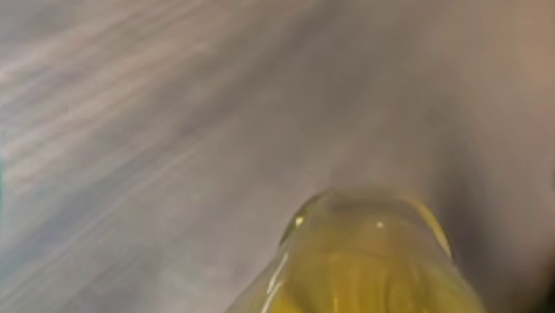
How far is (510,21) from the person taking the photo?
563mm

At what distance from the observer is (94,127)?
0.350 m

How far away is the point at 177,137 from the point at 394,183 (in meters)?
0.163

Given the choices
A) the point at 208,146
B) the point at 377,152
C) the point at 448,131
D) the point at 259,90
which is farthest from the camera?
the point at 448,131

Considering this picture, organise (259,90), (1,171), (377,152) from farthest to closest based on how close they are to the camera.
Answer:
(377,152), (259,90), (1,171)

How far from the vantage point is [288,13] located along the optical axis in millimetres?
430

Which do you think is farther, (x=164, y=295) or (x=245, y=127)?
(x=245, y=127)

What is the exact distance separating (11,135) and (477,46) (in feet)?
1.181

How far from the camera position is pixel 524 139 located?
551 millimetres

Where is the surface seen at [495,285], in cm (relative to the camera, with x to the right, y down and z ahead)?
(16.9, 9.9, 50.4)

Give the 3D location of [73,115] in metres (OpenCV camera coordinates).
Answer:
(-0.100, -0.020, 0.345)

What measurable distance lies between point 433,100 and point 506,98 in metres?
0.090

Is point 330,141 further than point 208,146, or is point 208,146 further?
point 330,141

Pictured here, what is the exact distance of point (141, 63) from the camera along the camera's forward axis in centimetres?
36.9

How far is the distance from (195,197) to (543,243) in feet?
1.056

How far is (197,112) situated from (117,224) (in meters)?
0.078

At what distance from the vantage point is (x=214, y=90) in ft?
1.285

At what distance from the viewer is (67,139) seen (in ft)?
1.120

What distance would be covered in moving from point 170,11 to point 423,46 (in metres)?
0.202

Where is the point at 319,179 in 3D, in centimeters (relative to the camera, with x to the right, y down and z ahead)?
(2.8, 1.4, 42.5)

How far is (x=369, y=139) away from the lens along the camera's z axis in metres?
0.454

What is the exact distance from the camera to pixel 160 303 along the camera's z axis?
0.355 meters

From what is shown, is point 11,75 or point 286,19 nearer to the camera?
point 11,75
